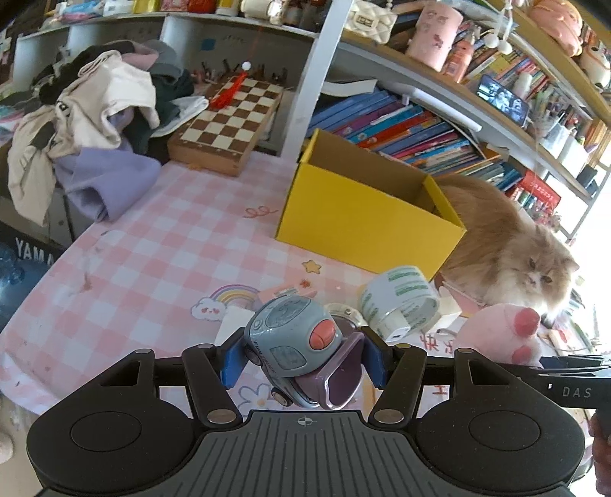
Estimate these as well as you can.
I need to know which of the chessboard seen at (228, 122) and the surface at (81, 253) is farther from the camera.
chessboard seen at (228, 122)
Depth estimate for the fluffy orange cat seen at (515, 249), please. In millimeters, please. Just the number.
416
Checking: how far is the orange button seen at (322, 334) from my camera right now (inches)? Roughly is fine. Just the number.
5
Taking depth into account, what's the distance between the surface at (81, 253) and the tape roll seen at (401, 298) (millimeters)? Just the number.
359
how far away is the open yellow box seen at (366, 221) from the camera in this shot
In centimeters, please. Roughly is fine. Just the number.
35
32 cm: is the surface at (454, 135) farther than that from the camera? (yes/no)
Yes
